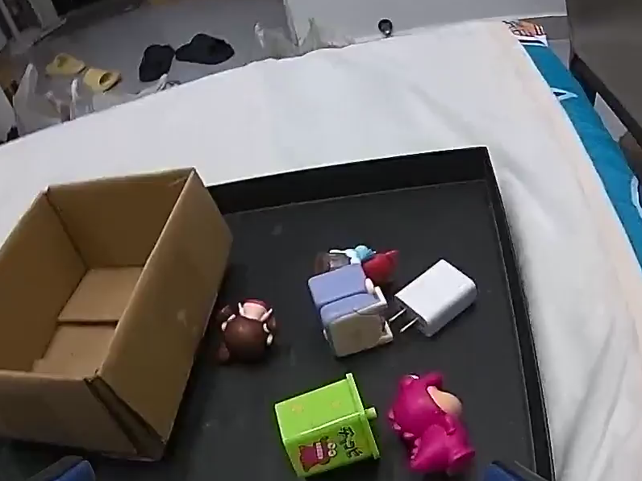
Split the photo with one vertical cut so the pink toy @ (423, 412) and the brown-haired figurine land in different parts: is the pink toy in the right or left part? right
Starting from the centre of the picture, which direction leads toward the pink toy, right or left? right
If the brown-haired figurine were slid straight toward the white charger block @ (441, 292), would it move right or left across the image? right
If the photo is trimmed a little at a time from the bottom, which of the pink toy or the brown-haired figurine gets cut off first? the pink toy
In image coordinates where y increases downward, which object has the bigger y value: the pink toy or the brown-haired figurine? the pink toy
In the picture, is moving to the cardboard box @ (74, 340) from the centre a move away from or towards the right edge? away from
